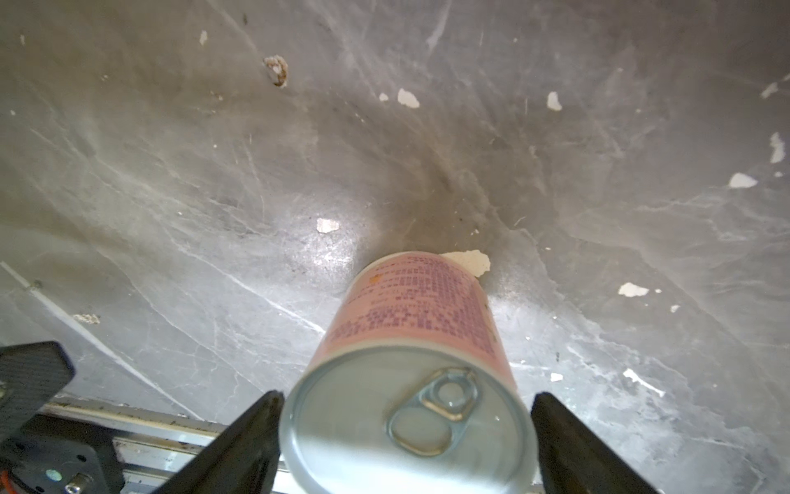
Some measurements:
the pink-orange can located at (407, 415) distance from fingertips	1.5 cm
